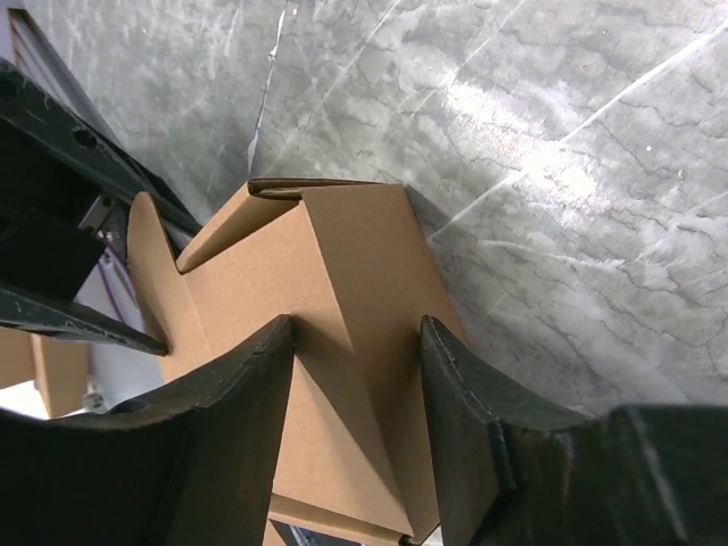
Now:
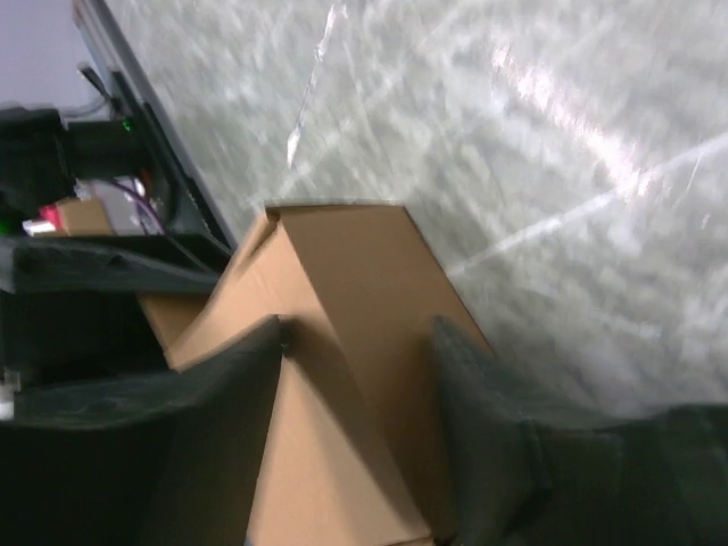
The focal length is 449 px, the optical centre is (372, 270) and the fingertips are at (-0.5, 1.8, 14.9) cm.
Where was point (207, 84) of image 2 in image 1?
[159, 104]
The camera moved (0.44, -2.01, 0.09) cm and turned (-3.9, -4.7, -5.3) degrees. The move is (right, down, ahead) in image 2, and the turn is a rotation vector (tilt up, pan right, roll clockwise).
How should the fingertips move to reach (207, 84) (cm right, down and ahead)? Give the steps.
Match in image 1: (159, 104)
Lens distortion: small
With the camera's turn undone = (159, 104) rotated by (3.9, 4.7, 5.3) degrees = (214, 57)
Shift in y = 57 - 84 = -27 px
Pixels from centre = 57 - 270 = -213 px
Depth = (focal length * move down - pixels from centre * move ahead) / shift = (449 * (-2.01) - (-213) * 0.09) / (-27) = (-902.49 - (-19.17)) / (-27) = -883.32 / (-27) = 32.7 cm
Right of the camera ≈ -12.1 cm
Down from the camera ≈ -13.7 cm
Offset = (right, down, depth) - fingertips = (-12.1, -13.7, 32.7) - (-0.5, 1.8, 14.9) = (-11.6, -15.5, 17.8) cm
Between the fingers? no
